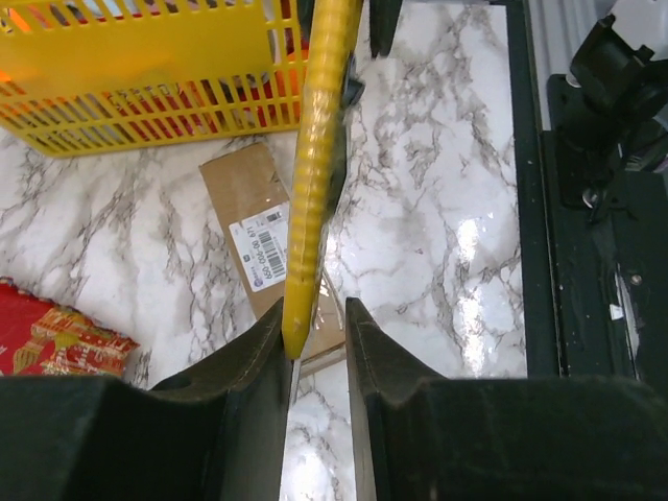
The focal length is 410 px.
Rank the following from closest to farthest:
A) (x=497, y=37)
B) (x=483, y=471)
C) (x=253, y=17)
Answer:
(x=483, y=471) → (x=253, y=17) → (x=497, y=37)

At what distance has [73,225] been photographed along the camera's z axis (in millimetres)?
486

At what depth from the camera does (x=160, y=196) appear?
0.50m

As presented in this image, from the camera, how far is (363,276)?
1.444ft

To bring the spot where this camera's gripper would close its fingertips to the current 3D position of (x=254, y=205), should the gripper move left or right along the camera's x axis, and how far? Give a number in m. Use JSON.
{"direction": "left", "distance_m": 0.074}

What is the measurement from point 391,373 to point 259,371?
27mm

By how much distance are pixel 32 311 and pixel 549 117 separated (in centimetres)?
62.8

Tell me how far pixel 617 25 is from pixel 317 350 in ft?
1.29

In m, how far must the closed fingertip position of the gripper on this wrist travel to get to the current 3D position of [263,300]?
0.22

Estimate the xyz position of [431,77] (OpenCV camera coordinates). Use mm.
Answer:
(128, -241, 551)

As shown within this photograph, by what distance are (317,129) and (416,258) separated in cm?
35.8

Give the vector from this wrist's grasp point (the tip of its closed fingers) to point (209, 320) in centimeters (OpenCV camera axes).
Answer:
(-12.8, 5.0, 28.0)

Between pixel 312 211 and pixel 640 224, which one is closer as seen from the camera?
pixel 312 211

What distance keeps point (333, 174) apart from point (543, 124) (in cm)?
50.4

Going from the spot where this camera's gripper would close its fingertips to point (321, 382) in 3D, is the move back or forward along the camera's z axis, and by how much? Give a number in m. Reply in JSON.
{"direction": "forward", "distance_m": 0.248}

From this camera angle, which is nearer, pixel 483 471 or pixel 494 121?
pixel 483 471

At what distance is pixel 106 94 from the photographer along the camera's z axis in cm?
42.9

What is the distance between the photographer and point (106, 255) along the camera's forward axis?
0.47m

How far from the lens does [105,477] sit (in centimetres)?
3.6

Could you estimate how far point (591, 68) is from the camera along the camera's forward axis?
1.296 feet

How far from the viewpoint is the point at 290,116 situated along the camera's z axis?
48.9 centimetres

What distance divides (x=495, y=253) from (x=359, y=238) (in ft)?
0.49

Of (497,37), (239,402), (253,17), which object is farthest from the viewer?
(497,37)

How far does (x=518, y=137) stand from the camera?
50.8 cm

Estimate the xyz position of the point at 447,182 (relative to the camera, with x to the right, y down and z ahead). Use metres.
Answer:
(0.130, -0.087, 0.482)

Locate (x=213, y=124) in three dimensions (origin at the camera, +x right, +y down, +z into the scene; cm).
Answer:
(-15.1, -16.0, 49.8)
